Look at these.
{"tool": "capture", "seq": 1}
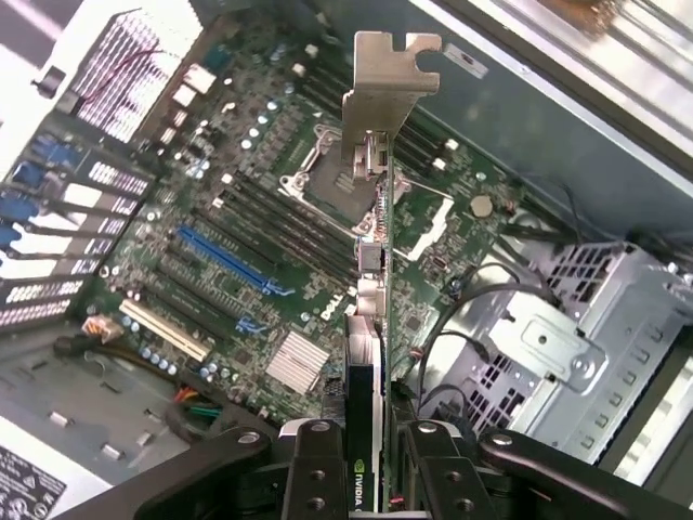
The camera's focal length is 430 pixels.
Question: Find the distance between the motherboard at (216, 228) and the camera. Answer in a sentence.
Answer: The camera is 14.7 inches from the motherboard at (216, 228).

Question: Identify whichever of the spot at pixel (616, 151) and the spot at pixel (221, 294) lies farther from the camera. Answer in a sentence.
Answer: My answer is the spot at pixel (221, 294).

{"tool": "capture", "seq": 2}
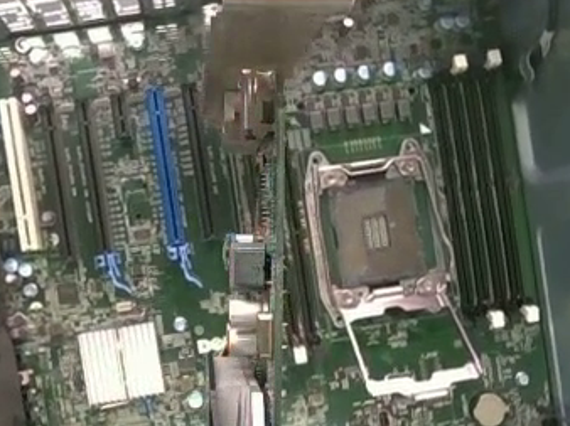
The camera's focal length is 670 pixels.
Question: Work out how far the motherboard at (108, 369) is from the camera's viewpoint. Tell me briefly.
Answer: 14.3 inches, roughly.

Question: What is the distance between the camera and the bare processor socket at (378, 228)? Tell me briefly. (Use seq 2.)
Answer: Looks like 15.6 inches.

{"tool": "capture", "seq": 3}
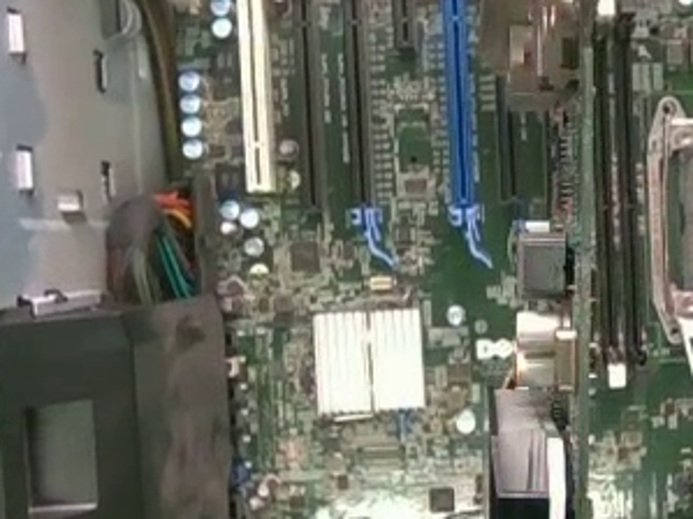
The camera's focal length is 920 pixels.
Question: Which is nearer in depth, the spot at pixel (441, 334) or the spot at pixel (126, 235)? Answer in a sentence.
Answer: The nearer one is the spot at pixel (126, 235).

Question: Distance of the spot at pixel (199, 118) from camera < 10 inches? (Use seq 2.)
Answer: no

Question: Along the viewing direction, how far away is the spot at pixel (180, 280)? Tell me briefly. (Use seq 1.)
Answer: 15.1 inches, roughly.

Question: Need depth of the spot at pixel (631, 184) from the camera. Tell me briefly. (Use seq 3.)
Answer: 14.5 inches or so.

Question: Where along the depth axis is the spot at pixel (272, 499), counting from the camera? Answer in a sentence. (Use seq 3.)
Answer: The spot at pixel (272, 499) sits about 15.4 inches away.

